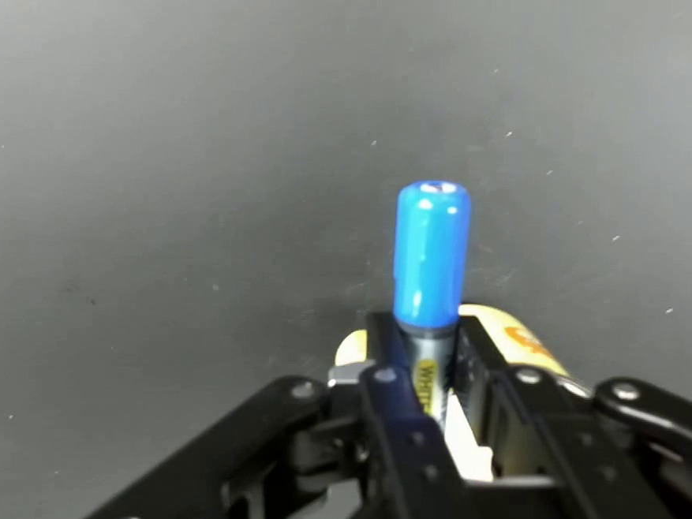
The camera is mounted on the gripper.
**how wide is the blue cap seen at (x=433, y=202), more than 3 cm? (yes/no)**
no

